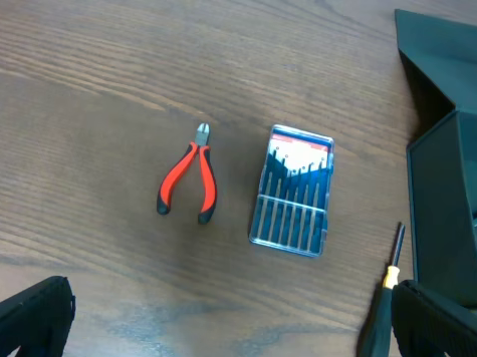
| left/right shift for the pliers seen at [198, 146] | 1.4 inches to the left |
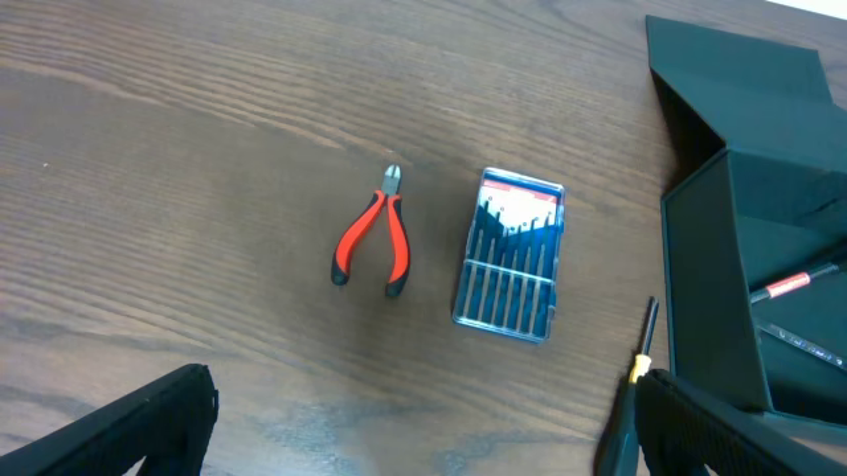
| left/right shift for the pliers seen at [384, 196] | 1.3 inches to the left |
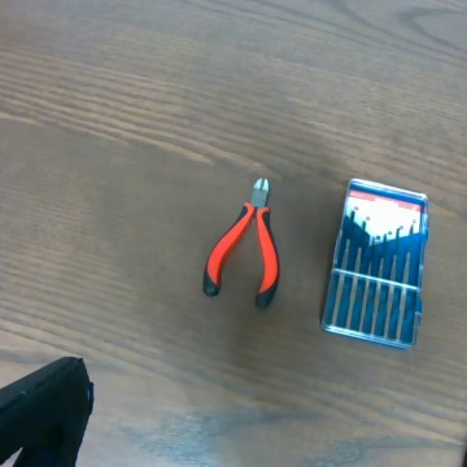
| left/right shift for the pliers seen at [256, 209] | 1.3 inches to the left |
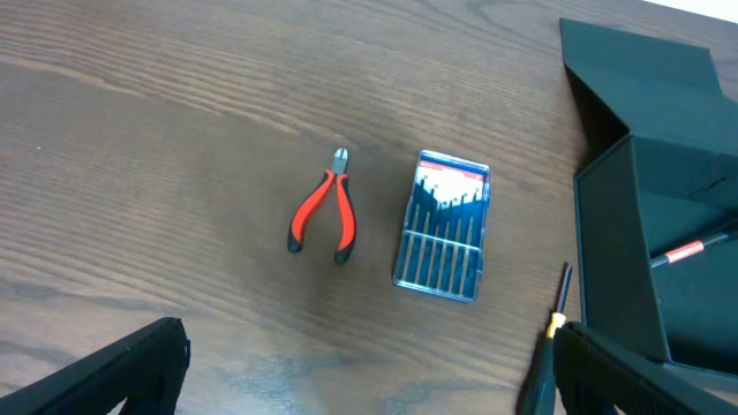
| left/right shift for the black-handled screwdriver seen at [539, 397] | 5.1 inches to the right |
